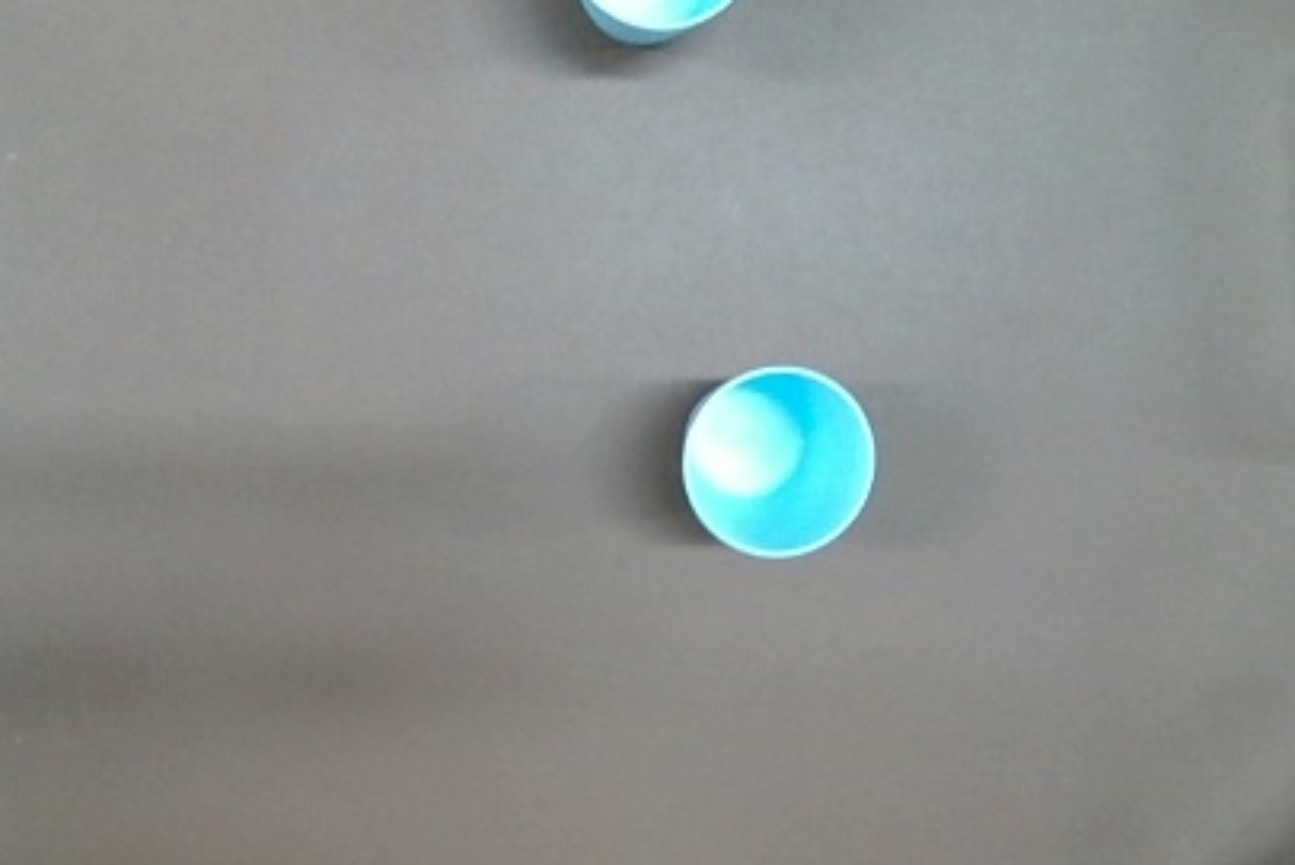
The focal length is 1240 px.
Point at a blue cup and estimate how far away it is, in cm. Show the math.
Pixel: (776, 451)
Opposite edges: (779, 368), (779, 556)
Size in pixels = 556 − 368 = 188 px
Actual size ≈ 8.3 cm
Distance = focal length × actual size ÷ size in pixels = 1240 × 8.3 ÷ 188 = 54.7 cm
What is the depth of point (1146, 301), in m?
0.56
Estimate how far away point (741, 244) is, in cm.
55.7
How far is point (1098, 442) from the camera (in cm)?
57.1
